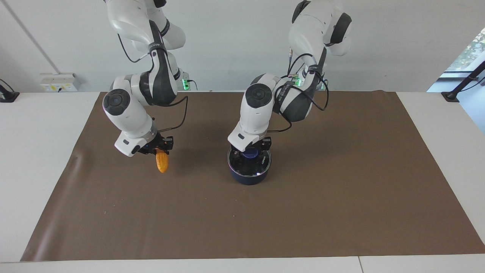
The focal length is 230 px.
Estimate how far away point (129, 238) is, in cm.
80.9
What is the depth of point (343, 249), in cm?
80.0
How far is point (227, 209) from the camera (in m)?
0.876
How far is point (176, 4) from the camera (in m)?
1.472
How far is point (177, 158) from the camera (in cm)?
99.8
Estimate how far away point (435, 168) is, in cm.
99.9
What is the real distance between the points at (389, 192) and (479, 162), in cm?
48.3
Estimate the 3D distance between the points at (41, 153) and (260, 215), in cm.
96.0
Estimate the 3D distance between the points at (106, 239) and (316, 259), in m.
0.725
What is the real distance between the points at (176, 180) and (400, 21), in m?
1.817
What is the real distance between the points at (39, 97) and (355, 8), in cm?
192.9
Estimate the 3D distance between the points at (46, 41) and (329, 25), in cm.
189.2
